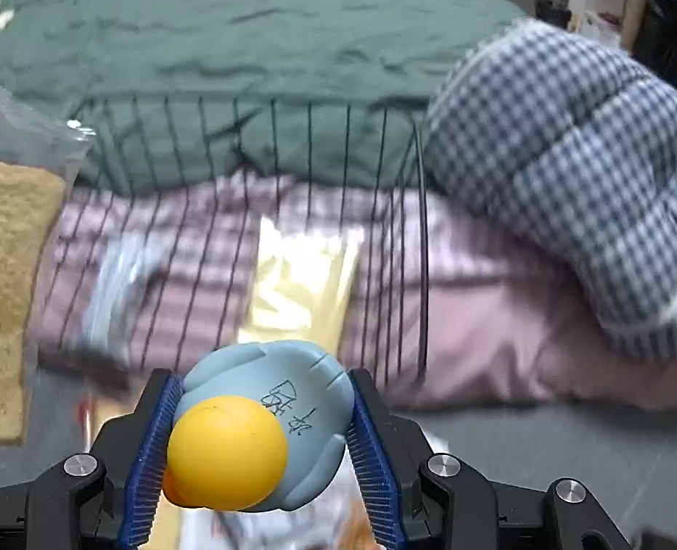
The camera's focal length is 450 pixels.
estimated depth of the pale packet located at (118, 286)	33 centimetres.
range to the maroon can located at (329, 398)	Maroon can not found.
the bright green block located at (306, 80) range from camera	No bright green block visible.
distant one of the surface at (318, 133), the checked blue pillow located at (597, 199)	The surface at (318, 133).
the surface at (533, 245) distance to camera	40 centimetres.
